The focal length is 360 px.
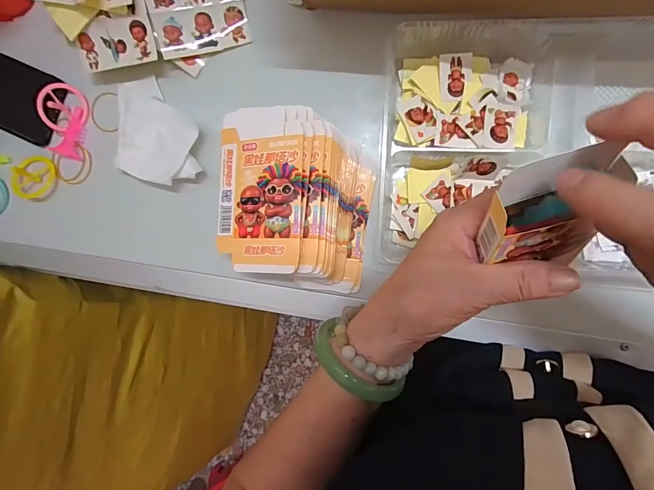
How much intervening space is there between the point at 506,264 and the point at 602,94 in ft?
0.772

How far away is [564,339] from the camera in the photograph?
34.0cm

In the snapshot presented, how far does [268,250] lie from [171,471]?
2.352 feet

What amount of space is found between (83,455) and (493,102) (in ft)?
2.310

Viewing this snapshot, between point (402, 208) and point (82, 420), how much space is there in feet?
1.759

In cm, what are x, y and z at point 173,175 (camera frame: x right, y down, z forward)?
(-15.3, -6.9, 36.2)

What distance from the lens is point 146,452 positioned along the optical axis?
0.673m

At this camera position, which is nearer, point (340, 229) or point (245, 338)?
point (340, 229)

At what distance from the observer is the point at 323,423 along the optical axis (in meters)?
0.270

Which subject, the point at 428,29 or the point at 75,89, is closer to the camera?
the point at 428,29

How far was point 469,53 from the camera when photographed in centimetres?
32.3

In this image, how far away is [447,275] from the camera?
0.708ft

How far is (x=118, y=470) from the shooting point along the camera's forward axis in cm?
62.0

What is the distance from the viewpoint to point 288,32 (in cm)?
36.4

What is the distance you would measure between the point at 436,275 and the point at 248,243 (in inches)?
6.65

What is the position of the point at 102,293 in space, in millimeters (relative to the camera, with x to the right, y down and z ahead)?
(-314, 68, 509)

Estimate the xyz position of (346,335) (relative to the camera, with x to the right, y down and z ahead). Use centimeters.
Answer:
(1.4, 6.3, 25.2)

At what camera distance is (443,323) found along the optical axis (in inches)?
8.56

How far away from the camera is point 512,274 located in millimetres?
206

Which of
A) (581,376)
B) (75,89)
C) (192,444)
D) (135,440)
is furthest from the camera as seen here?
(192,444)

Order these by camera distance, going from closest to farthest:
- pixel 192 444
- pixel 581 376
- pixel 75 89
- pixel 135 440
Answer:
pixel 581 376
pixel 75 89
pixel 135 440
pixel 192 444

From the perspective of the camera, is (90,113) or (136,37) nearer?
(136,37)

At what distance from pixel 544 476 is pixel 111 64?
0.486m
